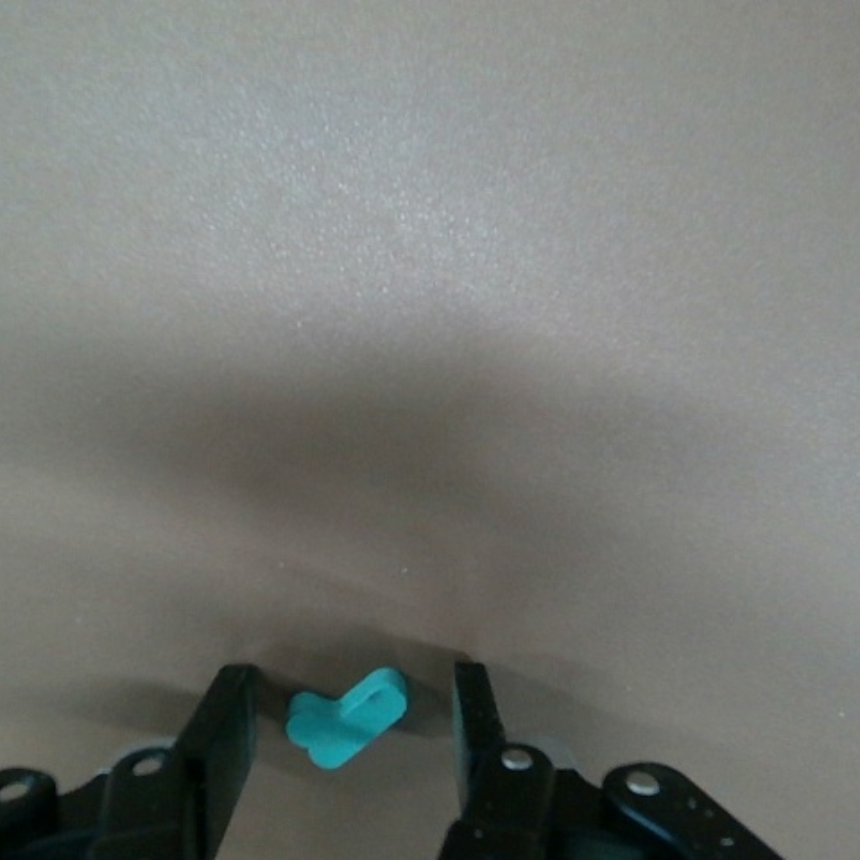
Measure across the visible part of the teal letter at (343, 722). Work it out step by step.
Actual size: about 2.7 cm
Endpoints: (289, 739), (407, 703)
Size in pixels = sqrt((407 - 289)^2 + (739 - 703)^2) = 123 px
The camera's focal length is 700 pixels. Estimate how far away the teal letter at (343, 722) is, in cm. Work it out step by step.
Distance from the camera = focal length * actual size / size in pixels = 700 * 2.7 / 123 = 15.4 cm
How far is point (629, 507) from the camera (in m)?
0.15
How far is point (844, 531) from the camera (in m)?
0.15
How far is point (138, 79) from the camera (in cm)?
13.3
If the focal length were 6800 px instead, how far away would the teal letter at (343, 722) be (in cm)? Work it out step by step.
Distance from the camera = focal length * actual size / size in pixels = 6800 * 2.7 / 123 = 149.3 cm
